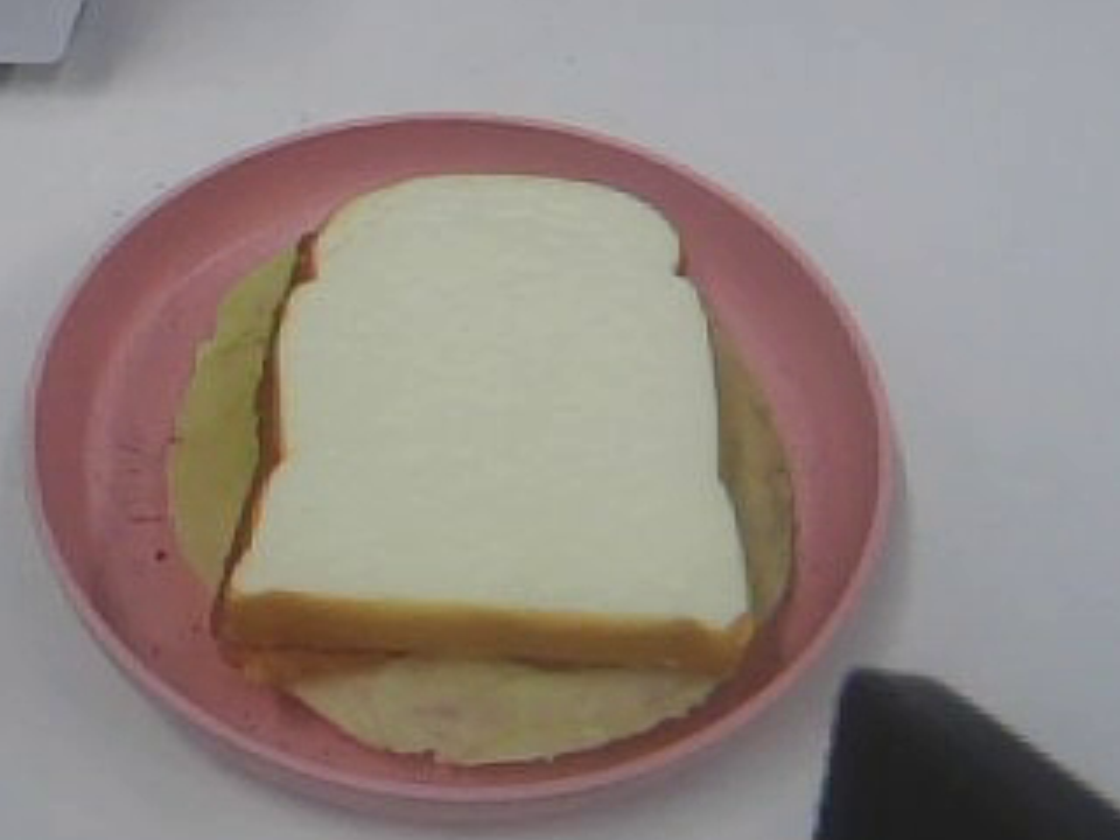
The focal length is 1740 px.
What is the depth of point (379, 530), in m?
0.379
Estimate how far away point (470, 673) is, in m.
0.386
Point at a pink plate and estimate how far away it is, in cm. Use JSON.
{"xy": [138, 313], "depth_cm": 46.8}
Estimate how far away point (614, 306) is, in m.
0.420
